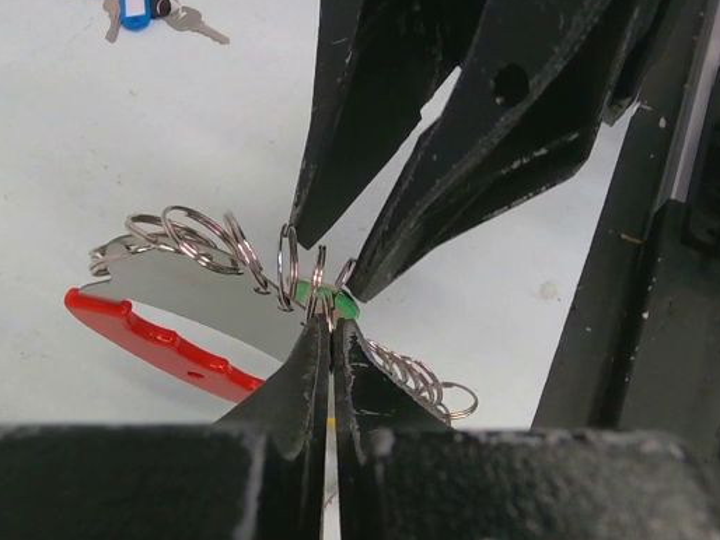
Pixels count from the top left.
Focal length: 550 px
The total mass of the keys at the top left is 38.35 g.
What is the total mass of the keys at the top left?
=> 38.35 g
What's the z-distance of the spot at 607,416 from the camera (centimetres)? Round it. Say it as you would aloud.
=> Thirty-two centimetres.
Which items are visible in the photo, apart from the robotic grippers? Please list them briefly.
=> Keys, a blue tag, metal rings, a red-edged tool
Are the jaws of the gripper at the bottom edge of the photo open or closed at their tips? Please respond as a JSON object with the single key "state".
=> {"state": "closed"}
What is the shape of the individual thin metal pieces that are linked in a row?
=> Circular rings
